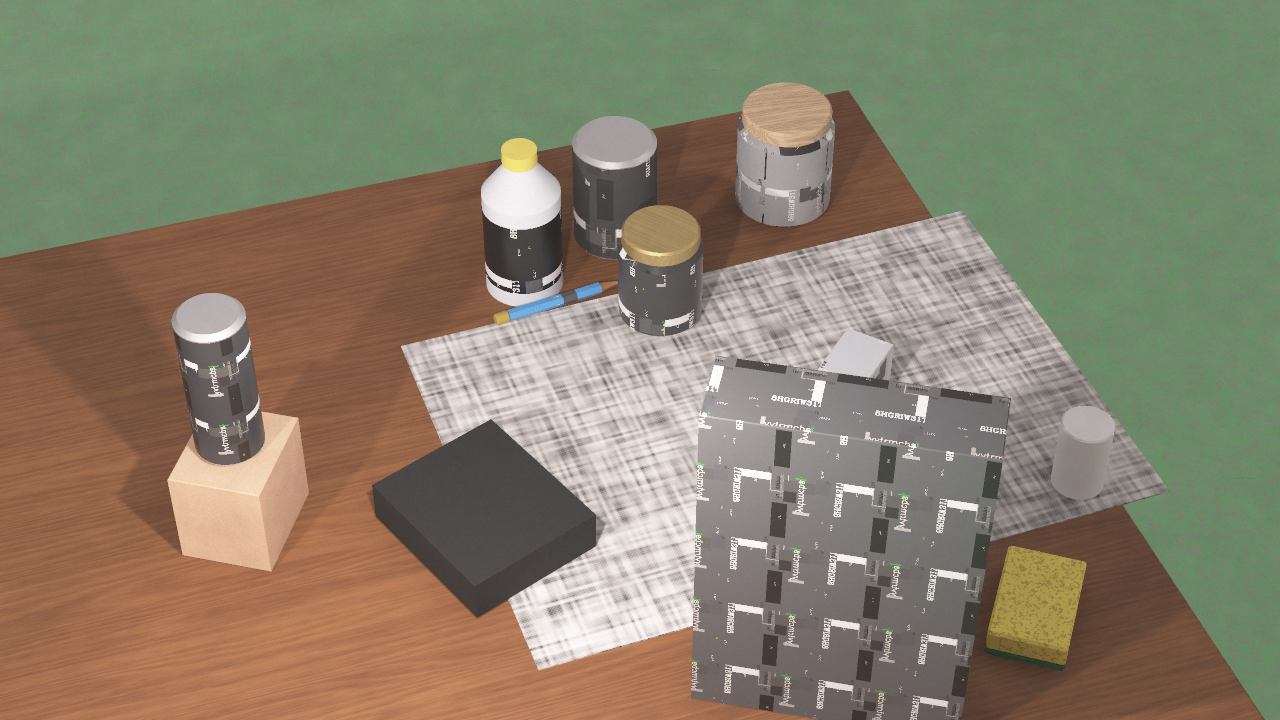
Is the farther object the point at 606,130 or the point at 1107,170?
the point at 1107,170

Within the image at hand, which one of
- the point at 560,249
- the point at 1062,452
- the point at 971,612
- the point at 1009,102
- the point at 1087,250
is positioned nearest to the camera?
the point at 971,612

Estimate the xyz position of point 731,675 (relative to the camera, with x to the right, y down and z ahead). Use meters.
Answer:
(0.066, 0.226, 1.615)

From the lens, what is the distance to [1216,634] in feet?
9.145

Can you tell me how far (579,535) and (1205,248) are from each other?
1853 mm

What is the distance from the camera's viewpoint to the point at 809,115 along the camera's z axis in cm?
198.0

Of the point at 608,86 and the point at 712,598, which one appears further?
the point at 608,86

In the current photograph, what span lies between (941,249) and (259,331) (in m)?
0.606

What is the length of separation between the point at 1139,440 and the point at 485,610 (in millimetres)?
1556

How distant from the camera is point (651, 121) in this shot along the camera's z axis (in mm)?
3550

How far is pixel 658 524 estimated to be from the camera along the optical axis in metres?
1.766

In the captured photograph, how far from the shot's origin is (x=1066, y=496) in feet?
5.862

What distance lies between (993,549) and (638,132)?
48.8 cm

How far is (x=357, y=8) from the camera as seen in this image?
3776mm

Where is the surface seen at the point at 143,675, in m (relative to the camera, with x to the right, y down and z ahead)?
(-0.366, 0.232, 1.657)

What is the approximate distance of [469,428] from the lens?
72.58 inches

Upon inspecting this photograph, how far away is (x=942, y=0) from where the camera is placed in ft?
12.457
